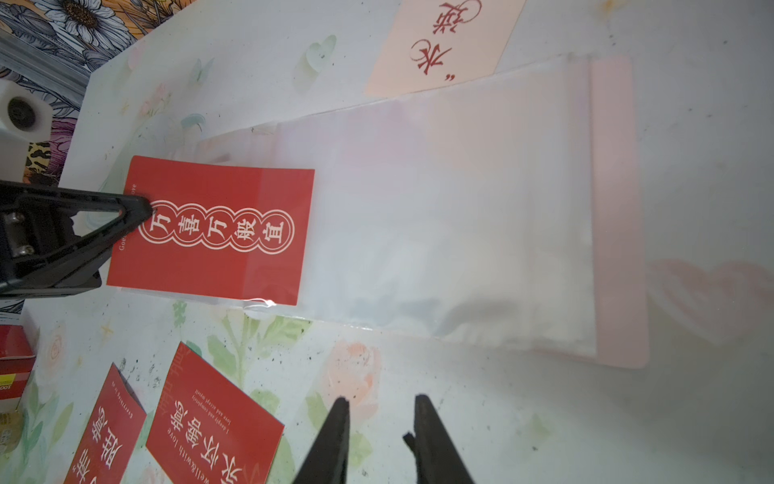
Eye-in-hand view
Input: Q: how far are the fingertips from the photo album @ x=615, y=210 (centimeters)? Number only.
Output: 13.8
